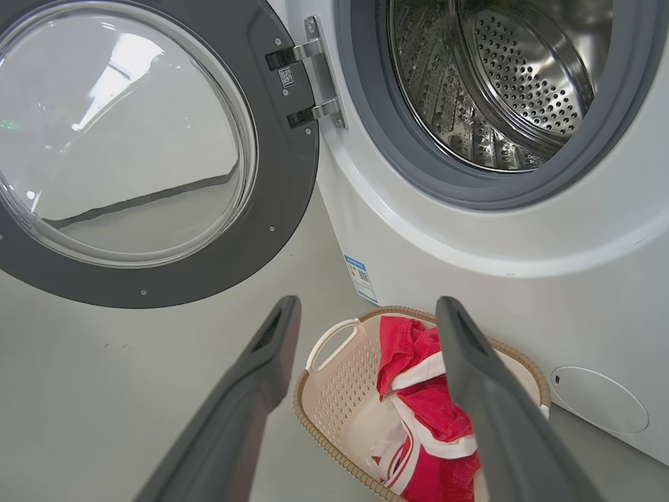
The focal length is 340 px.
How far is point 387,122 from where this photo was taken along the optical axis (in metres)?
0.461

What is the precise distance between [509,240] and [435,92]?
299 mm

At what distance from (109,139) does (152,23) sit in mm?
137

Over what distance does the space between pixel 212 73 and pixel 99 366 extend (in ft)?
2.799

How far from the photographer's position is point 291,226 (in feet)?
1.809

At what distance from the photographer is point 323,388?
0.507 m

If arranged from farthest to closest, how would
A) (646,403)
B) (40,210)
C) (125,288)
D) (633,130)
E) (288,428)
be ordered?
1. (288,428)
2. (125,288)
3. (40,210)
4. (646,403)
5. (633,130)

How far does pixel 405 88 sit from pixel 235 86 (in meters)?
0.239

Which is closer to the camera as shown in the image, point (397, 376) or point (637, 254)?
point (637, 254)

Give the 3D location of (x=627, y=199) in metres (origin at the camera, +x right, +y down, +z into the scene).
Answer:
(0.244, -0.043, 0.262)

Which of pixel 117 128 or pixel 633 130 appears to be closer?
pixel 633 130

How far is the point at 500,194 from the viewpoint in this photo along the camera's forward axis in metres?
0.359

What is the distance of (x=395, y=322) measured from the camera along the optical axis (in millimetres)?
487

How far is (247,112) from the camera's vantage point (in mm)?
436

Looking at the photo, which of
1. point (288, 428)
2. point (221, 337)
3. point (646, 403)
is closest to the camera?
point (646, 403)

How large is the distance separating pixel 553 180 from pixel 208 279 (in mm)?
474

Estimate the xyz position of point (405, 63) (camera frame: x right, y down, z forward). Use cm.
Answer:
(10.6, -27.7, 49.4)

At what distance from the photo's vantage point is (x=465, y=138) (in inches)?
21.47

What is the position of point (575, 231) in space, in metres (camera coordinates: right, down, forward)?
(0.234, -0.019, 0.314)

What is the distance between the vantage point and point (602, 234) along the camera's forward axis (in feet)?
0.957

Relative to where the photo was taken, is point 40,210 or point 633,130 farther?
point 40,210

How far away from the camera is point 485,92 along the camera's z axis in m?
0.584

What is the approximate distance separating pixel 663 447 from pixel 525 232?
291 mm
